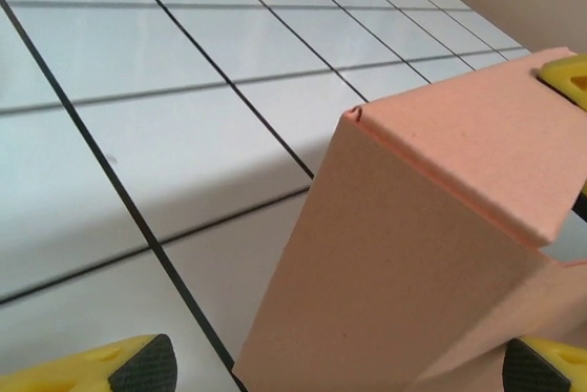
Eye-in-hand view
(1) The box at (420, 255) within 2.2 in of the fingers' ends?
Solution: yes
